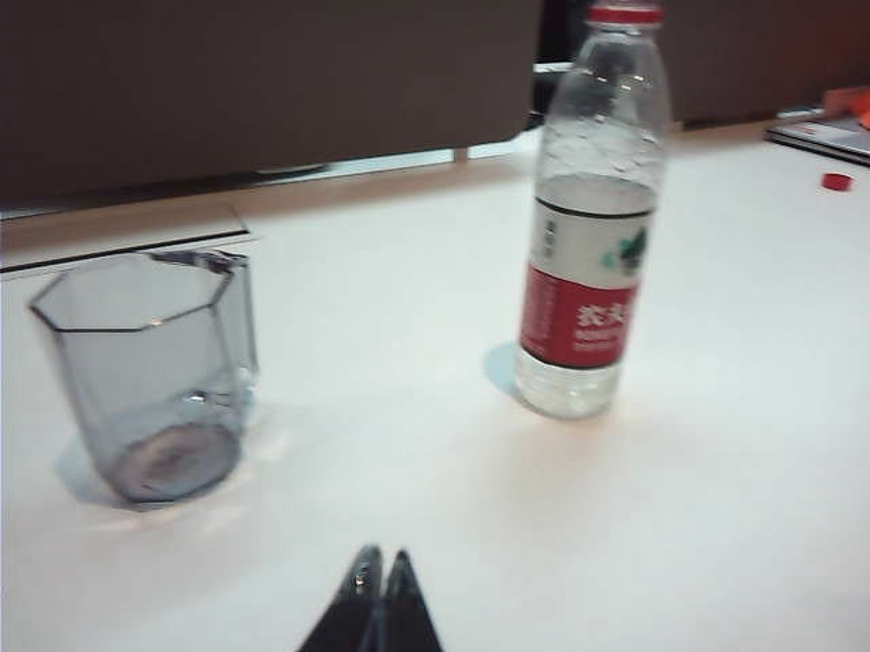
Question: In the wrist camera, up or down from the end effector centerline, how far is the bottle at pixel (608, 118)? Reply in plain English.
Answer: 2.6 cm up in the wrist view.

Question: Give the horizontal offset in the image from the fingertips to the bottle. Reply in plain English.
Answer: Roughly 8.1 cm to the right.

